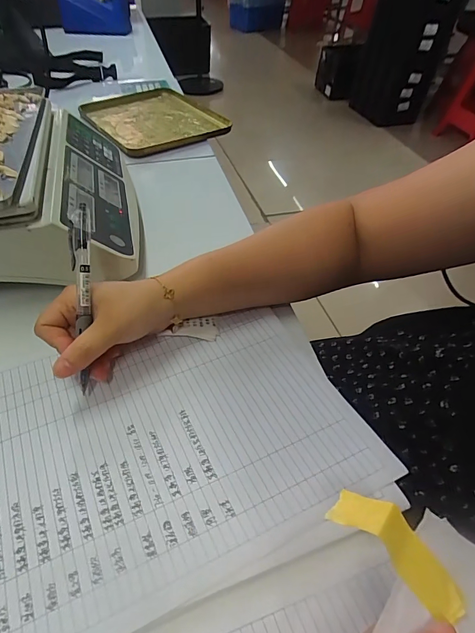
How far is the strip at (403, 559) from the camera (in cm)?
16.2
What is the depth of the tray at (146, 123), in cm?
68.6
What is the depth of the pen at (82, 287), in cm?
27.5
